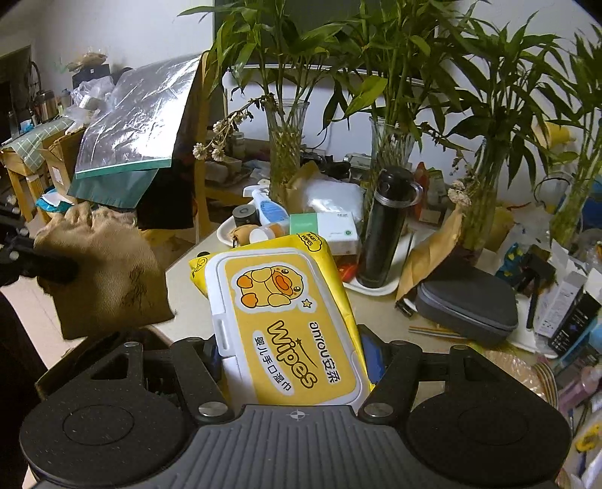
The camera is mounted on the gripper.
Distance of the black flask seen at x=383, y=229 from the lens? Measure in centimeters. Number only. 47.4
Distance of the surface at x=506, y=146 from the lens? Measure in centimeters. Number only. 41.4
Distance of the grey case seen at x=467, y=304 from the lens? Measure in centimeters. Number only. 41.9
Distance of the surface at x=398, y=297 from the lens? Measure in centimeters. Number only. 52.4
